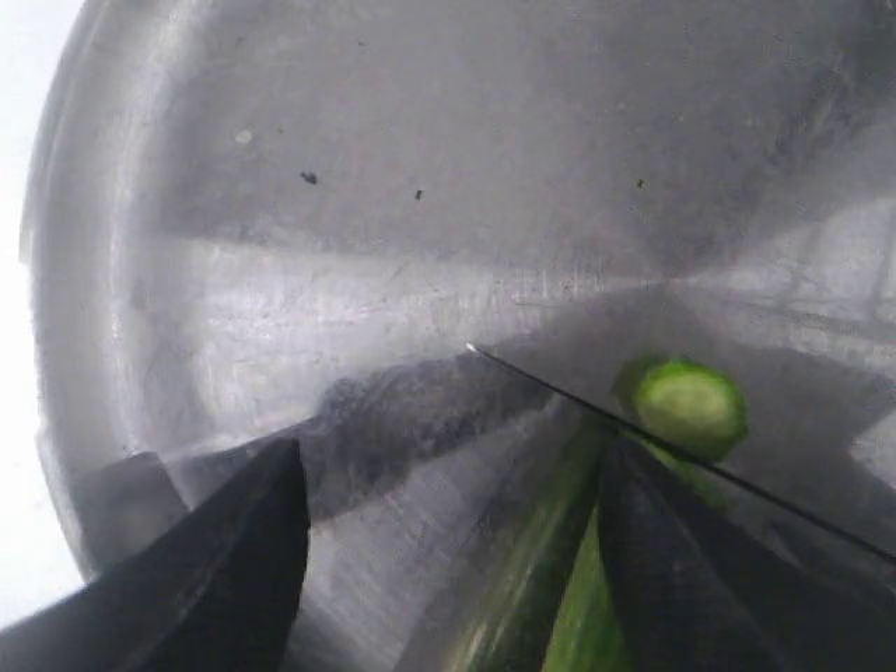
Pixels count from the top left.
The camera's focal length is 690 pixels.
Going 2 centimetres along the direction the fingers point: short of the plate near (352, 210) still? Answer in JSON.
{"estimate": true}

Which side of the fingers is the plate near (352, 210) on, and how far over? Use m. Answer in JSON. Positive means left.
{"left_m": 0.021}

